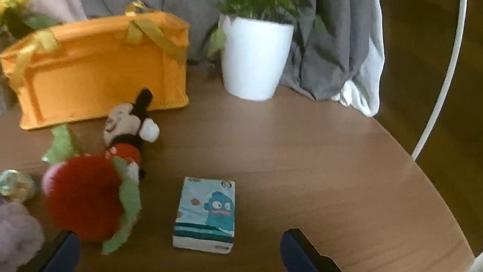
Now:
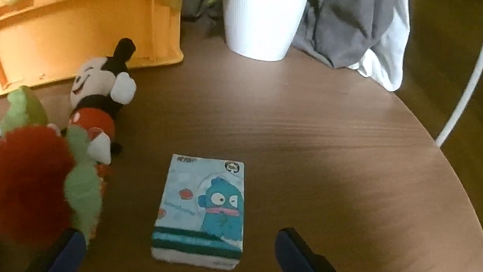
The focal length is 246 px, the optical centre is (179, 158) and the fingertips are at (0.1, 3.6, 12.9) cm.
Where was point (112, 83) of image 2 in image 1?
[139, 125]
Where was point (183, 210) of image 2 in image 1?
[193, 212]
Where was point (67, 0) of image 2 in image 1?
[96, 53]
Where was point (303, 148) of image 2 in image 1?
[293, 169]
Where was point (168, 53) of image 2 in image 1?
[177, 98]
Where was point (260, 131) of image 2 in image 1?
[257, 157]
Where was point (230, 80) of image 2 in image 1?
[228, 118]
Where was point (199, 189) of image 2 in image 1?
[204, 199]
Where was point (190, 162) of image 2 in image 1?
[197, 181]
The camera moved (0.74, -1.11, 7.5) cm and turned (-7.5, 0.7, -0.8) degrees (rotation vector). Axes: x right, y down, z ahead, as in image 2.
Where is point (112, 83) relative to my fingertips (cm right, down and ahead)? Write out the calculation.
Same point in image 1: (139, 125)
Lens distortion: too large to triangulate
Depth by eye ≈ 20.4 cm
Right of the camera ≈ -5.9 cm
Down from the camera ≈ -6.6 cm
From the fingertips = (right, down, depth) − fingertips = (-5.9, -6.6, 20.4) − (0.1, 3.6, 12.9) = (-6.0, -10.2, 7.5) cm
If I closed now, would that point be between the fingertips? no
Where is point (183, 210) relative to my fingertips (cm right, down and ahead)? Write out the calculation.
Same point in image 1: (193, 212)
Lens distortion: small
Without the rotation = (193, 212) rotated by (7.5, -0.7, 0.8) degrees = (189, 179)
Shift in y = 179 − 210 = -31 px
Pixels from centre = 179 − 158 = 21 px
Depth = (focal length × move down − pixels from centre × move ahead) ÷ shift = (246 × (-1.11) − 21 × 7.5) ÷ (-31) = (-273.06 − 157.5) ÷ (-31) = -430.56 ÷ (-31) = 13.9 cm
Right of the camera = (x − centre x) × depth ÷ focal length = (183 − 179) × 13.9 ÷ 246 = 0.2 cm
Down from the camera = (y − centre y) × depth ÷ focal length = (210 − 158) × 13.9 ÷ 246 = 2.9 cm
From the fingertips = (right, down, depth) − fingertips = (0.2, 2.9, 13.9) − (0.1, 3.6, 12.9) = (0.1, -0.7, 1.0) cm
If I closed now, would that point be between the fingertips? maybe
